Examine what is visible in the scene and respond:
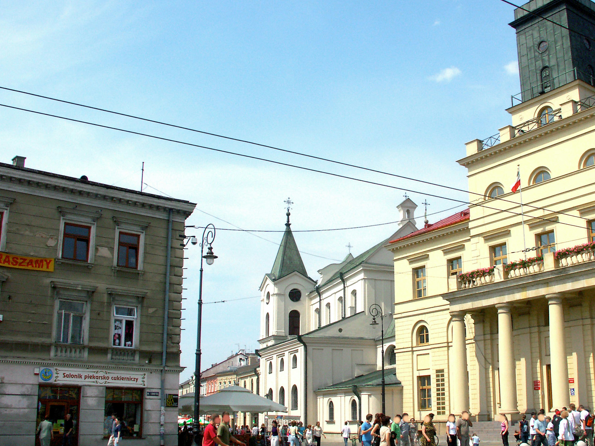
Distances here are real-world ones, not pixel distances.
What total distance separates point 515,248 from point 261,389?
3713 cm

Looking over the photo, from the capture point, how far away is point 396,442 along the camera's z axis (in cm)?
2011

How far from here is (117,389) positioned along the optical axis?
27929 millimetres

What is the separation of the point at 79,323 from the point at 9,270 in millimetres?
3405

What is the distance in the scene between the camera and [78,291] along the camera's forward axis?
2780 centimetres

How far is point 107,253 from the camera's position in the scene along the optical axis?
29.0 metres

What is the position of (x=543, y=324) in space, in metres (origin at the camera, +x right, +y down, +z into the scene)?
(13.21, 5.48, 34.48)

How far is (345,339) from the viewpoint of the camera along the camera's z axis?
55732 mm

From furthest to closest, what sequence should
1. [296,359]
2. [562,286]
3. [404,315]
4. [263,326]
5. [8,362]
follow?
[263,326]
[296,359]
[404,315]
[562,286]
[8,362]

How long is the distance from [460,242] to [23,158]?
81.6ft

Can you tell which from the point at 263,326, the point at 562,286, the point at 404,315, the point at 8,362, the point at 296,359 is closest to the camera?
the point at 8,362

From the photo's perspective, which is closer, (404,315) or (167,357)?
(167,357)

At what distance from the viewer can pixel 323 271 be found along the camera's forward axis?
75052 mm

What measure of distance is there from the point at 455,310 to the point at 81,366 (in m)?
20.3

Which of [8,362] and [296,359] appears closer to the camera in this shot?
[8,362]

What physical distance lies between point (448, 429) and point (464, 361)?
1637 centimetres

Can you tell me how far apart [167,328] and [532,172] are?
69.7ft

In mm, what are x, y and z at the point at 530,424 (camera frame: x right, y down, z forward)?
(8599, 7440, 23594)

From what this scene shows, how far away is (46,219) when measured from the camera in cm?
2790

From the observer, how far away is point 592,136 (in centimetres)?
3306

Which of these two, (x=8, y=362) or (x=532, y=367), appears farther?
(x=532, y=367)

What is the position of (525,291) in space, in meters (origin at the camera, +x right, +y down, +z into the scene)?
(11.74, 3.55, 33.26)

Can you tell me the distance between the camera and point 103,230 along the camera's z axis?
2917 cm
